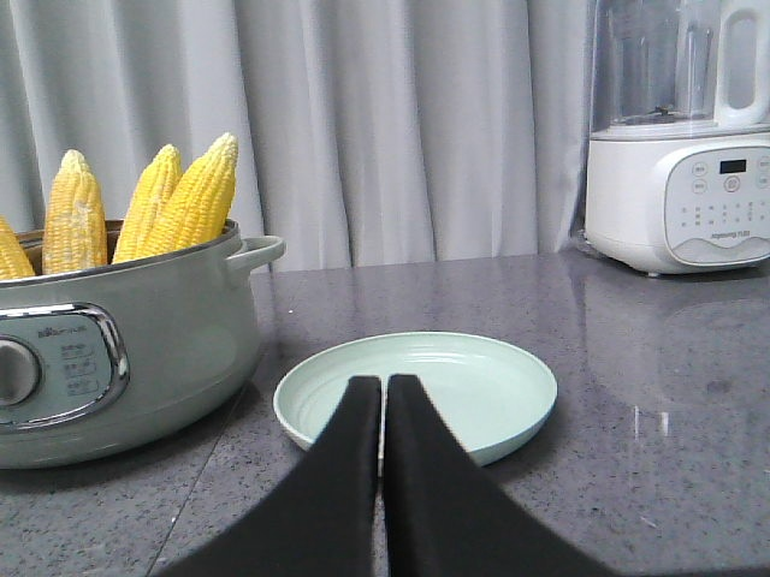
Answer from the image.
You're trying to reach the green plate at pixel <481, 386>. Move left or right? right
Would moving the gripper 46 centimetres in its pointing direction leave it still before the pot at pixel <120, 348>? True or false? False
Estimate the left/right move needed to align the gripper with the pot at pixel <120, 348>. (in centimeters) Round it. 16 to the left
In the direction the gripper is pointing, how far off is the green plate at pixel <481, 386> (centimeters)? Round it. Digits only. 29
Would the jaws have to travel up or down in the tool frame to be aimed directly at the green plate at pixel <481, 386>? down
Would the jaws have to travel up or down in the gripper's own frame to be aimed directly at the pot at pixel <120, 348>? down
